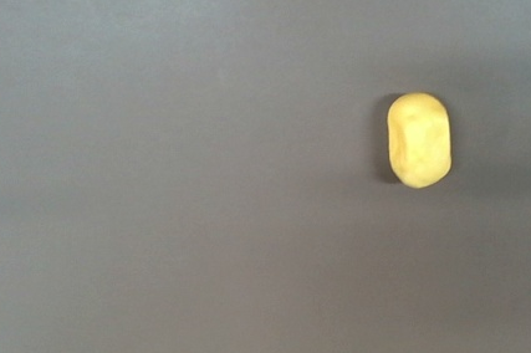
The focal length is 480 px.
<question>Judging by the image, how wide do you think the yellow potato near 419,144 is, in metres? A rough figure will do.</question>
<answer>Maybe 0.05 m.</answer>
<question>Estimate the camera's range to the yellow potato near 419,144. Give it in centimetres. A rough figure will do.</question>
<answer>It's 44 cm away.</answer>
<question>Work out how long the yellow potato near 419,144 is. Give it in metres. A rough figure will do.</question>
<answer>Roughly 0.09 m.</answer>
